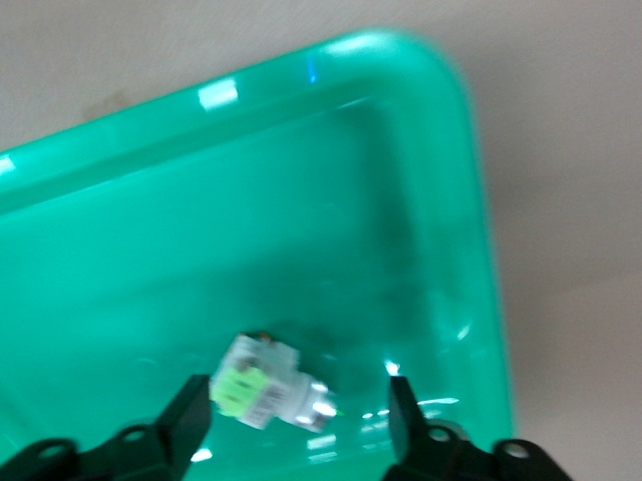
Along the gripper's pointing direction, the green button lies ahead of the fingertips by four centimetres.
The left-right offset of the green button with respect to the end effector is two centimetres to the left.
